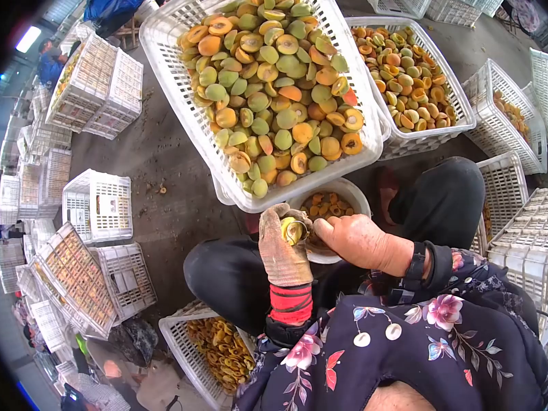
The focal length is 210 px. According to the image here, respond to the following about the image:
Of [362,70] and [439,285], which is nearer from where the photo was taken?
[439,285]

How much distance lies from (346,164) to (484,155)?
0.928m

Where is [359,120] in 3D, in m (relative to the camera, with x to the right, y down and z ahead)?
(0.185, -0.191, 0.412)

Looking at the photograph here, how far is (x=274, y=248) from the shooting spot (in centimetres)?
30.5

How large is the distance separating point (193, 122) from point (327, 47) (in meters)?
0.307

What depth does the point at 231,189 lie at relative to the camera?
0.449 meters

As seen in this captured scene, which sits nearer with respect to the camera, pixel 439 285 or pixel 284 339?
pixel 439 285

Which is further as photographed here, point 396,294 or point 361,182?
point 361,182

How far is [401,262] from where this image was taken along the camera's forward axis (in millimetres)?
267

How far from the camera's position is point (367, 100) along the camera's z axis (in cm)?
36.2

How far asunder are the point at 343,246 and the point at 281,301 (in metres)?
0.127

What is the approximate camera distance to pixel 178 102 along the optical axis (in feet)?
1.131

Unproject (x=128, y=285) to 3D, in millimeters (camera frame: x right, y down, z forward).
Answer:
(-711, 370, 780)

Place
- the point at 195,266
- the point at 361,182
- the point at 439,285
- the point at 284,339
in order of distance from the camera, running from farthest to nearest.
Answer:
the point at 361,182, the point at 195,266, the point at 284,339, the point at 439,285

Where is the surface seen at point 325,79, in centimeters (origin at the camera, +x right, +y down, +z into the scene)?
(10.6, -27.4, 38.7)

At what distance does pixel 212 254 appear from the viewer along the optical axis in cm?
38.0

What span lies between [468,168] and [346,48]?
0.326 metres

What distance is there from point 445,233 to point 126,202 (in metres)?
1.320

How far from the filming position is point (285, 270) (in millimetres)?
298

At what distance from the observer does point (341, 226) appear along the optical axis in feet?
1.019

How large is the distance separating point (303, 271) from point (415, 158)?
2.471 feet

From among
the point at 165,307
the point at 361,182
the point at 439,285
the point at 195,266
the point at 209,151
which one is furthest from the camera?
the point at 165,307

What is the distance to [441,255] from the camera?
237 mm
